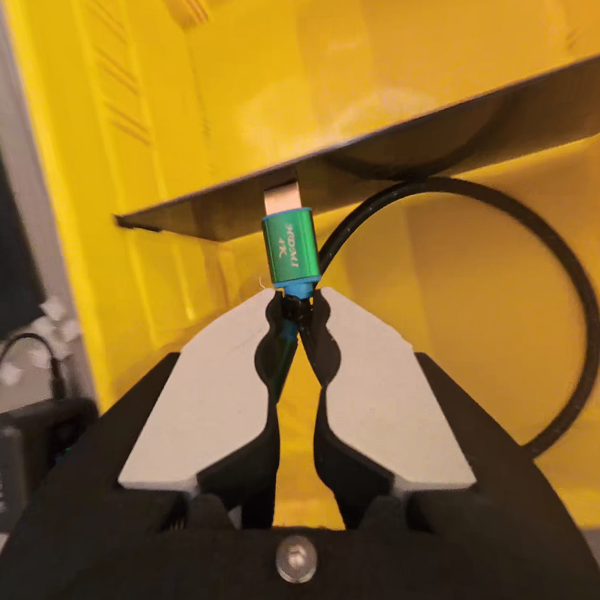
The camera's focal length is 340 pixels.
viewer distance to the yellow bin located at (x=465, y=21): 17.5cm
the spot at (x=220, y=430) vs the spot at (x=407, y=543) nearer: the spot at (x=407, y=543)
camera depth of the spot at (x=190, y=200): 12.6cm
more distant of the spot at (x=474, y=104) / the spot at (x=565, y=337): the spot at (x=565, y=337)
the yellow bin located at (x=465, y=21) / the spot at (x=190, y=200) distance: 16.2cm
